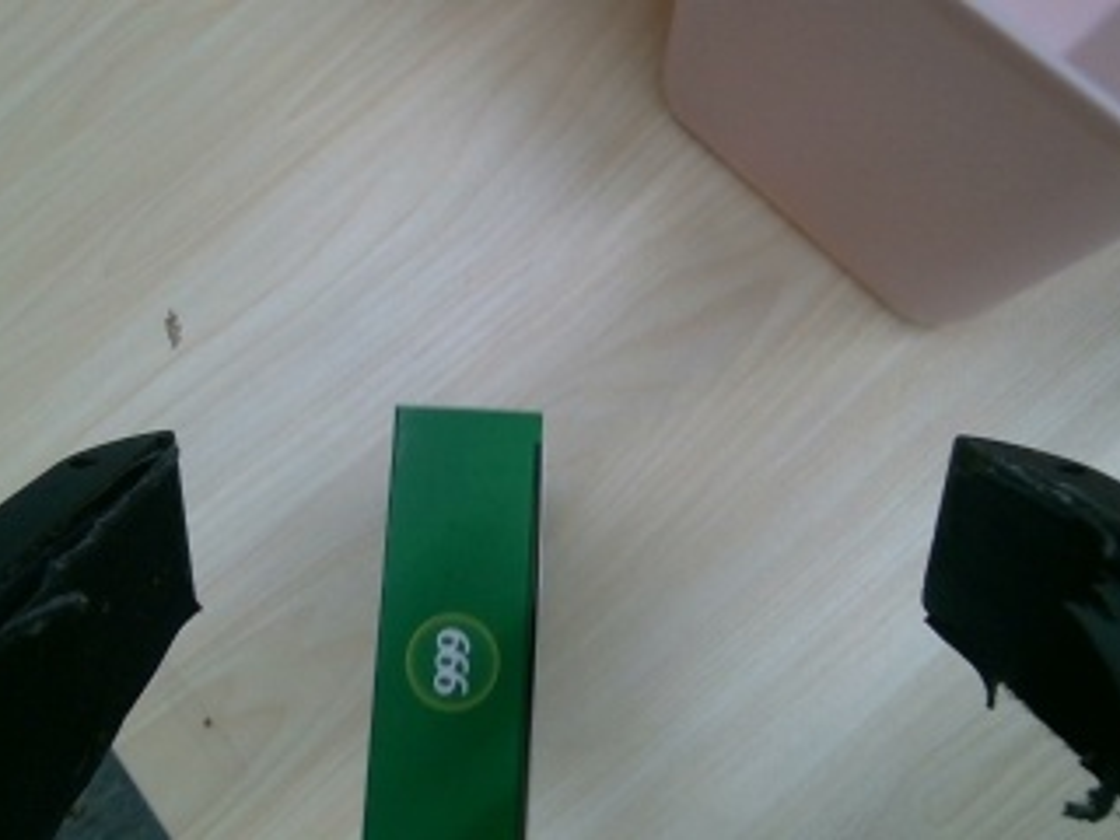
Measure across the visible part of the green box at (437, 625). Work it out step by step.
Actual size: about 2.7 cm
Endpoints: (378, 622), (532, 630)
Apparent size = sqrt((532 - 378)^2 + (630 - 622)^2) = 154 px
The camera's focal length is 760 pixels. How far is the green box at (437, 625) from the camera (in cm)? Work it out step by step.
Distance = focal length * actual size / apparent size = 760 * 2.7 / 154 = 13.3 cm
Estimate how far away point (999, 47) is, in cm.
16.2
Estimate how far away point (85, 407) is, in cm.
30.2
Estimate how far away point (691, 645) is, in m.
0.265
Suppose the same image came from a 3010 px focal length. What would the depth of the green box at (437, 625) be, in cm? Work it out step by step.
Distance = focal length * actual size / apparent size = 3010 * 2.7 / 154 = 52.8 cm
